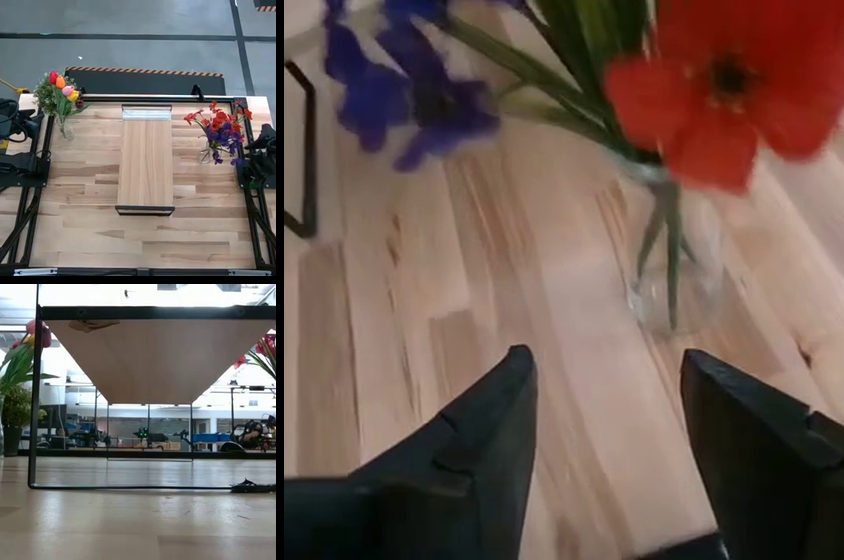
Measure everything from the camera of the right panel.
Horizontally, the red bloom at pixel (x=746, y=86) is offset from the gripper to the right.
